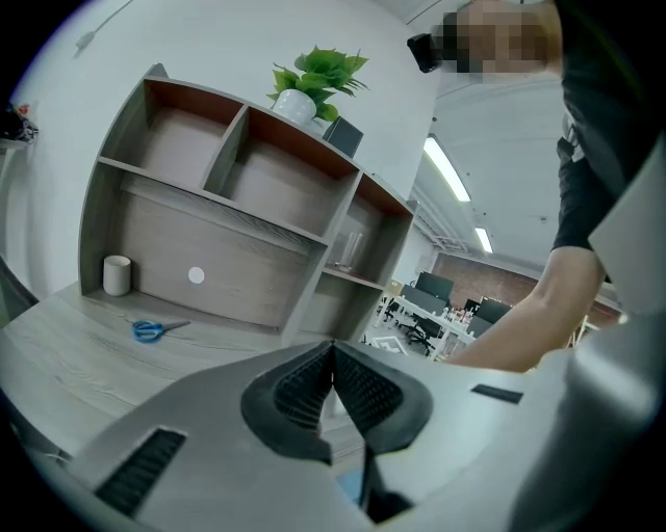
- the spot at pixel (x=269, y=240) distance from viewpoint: 0.43 meters.
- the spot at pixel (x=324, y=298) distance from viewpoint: 0.58 meters.
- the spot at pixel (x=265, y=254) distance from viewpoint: 0.45 meters.
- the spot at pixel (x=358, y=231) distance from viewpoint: 0.56 meters.
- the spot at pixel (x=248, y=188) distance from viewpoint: 0.38 meters.
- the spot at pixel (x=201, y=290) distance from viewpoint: 0.39 meters.
